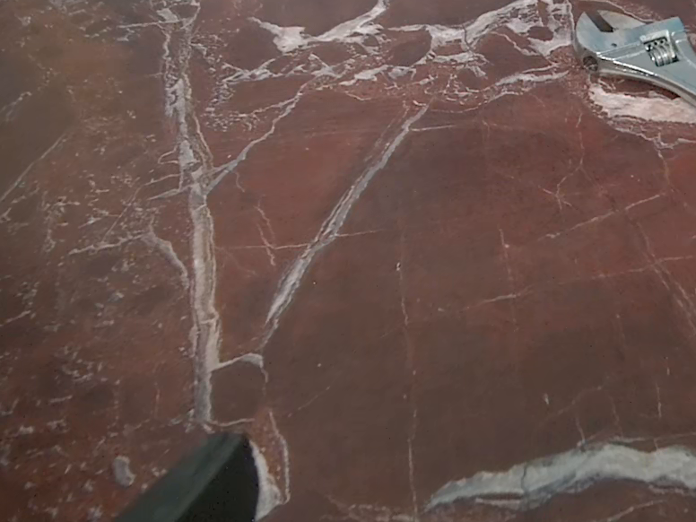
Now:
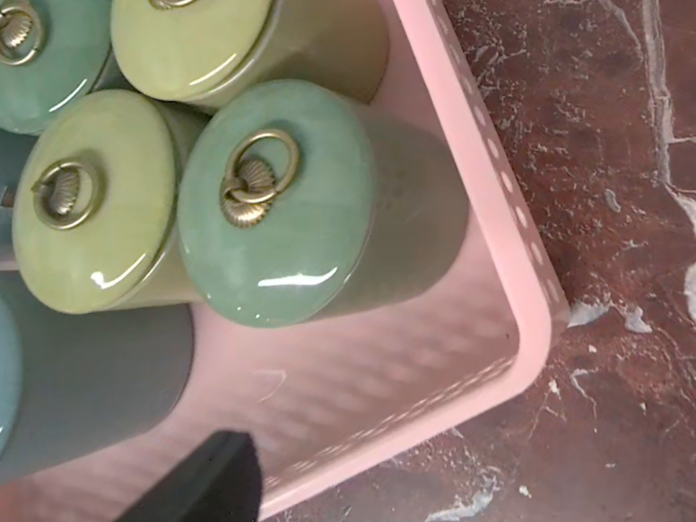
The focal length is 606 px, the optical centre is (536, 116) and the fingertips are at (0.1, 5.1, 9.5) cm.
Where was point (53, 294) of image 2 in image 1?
out of view
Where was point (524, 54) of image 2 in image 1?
[26, 316]
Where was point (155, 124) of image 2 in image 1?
out of view
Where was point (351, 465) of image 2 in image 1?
out of view
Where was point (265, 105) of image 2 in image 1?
out of view
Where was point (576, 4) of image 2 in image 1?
[111, 248]
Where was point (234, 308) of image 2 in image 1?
out of view
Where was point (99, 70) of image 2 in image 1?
out of view
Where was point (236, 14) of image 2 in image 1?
out of view
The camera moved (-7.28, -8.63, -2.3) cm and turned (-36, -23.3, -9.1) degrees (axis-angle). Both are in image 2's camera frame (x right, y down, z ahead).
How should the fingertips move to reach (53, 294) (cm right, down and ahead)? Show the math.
Match in image 1: out of view, so can't triangulate
Estimated depth ~ 22.0 cm
Right of the camera ~ -17.6 cm
Down from the camera ~ 6.1 cm
Offset = (right, down, depth) - fingertips = (-17.6, 6.1, 22.0) - (0.1, 5.1, 9.5) = (-17.7, 1.0, 12.5) cm
Between the fingers? no
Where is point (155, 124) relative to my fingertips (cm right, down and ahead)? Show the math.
Match in image 1: out of view, so can't triangulate
Estimated depth ~ 23.1 cm
Right of the camera = (x - centre x) * depth / focal length = (155 - 536) * 23.1 / 606 = -14.5 cm
Down from the camera = (y - centre y) * depth / focal length = (124 - 116) * 23.1 / 606 = 0.3 cm
Offset = (right, down, depth) - fingertips = (-14.5, 0.3, 23.1) - (0.1, 5.1, 9.5) = (-14.6, -4.8, 13.6) cm
Between the fingers? no
